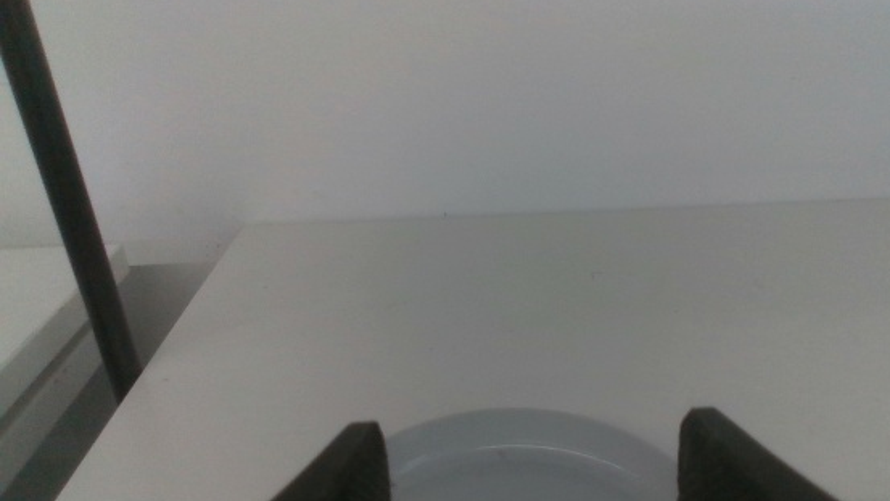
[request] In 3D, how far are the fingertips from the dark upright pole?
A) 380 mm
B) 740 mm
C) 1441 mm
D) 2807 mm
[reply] A)
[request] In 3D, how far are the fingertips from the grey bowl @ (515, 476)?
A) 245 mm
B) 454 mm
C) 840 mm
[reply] A)
